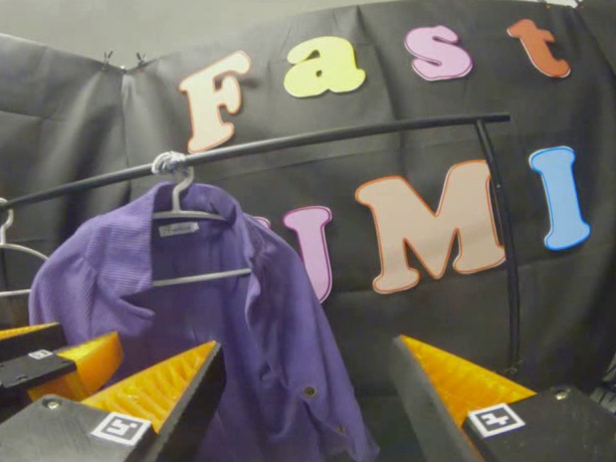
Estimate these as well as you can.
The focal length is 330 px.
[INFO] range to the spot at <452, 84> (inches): 28
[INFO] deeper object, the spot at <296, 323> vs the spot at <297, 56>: spot at <297, 56>
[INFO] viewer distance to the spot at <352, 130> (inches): 16
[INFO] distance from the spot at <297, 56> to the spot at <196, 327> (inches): 33
